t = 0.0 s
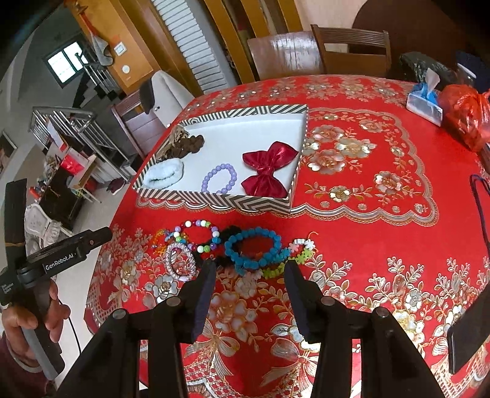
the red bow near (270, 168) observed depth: 0.26 m.
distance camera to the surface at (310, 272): 0.20 m.
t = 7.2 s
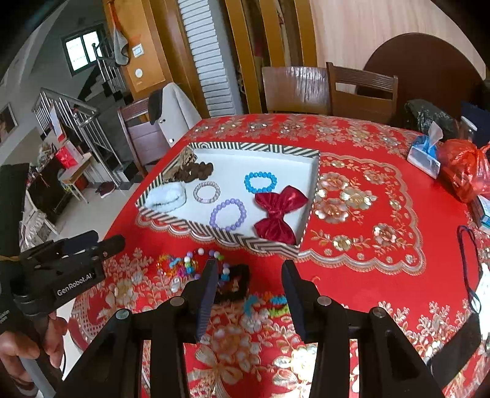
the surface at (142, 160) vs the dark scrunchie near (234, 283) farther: The surface at (142, 160).
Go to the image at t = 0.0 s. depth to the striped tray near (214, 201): 0.27 m.
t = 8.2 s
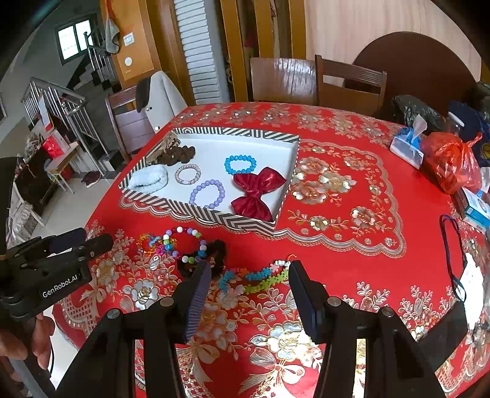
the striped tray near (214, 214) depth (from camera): 0.27 m.
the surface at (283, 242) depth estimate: 0.26 m.
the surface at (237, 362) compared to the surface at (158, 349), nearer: The surface at (158, 349).
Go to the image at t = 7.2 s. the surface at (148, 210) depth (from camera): 0.32 m.
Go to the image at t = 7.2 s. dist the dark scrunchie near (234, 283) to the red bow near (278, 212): 0.12 m.
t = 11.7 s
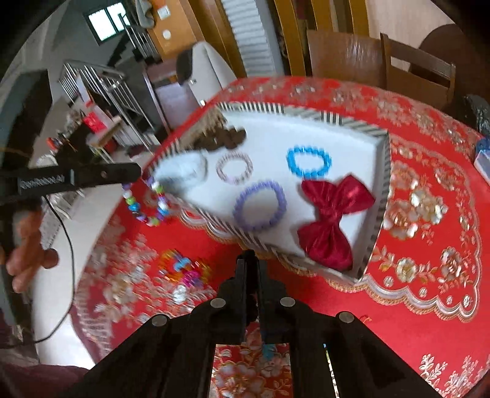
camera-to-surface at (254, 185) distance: 0.24 m.
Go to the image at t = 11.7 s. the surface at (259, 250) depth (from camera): 0.20 m.
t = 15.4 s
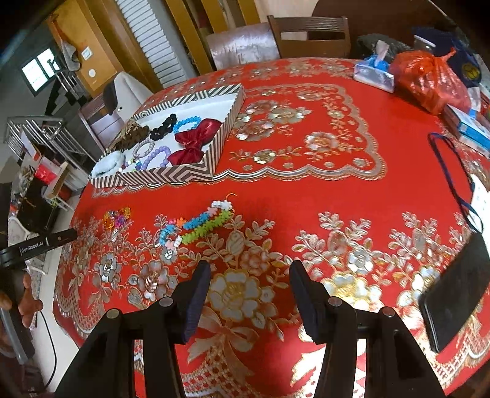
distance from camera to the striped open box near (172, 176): 0.24 m.
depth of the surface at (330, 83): 0.31 m.
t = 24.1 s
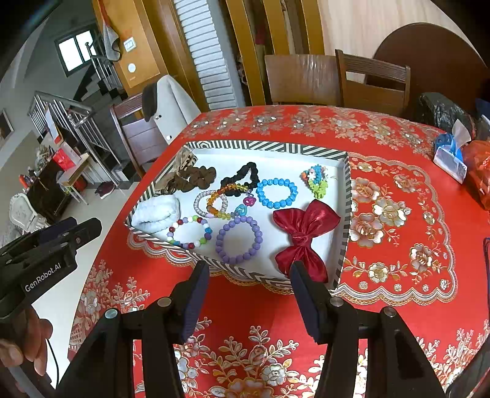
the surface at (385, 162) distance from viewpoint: 0.29 m.
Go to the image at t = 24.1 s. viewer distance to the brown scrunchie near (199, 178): 0.32 m.
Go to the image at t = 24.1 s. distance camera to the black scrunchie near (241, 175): 0.32 m.
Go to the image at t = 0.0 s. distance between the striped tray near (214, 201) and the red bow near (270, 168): 0.09 m.
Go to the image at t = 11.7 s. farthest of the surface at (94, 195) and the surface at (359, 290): The surface at (94, 195).
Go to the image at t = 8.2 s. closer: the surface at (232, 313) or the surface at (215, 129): The surface at (232, 313).
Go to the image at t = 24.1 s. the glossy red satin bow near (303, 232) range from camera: 0.22 m.
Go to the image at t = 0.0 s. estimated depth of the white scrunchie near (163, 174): 0.33 m.
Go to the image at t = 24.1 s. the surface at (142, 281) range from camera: 0.24 m.
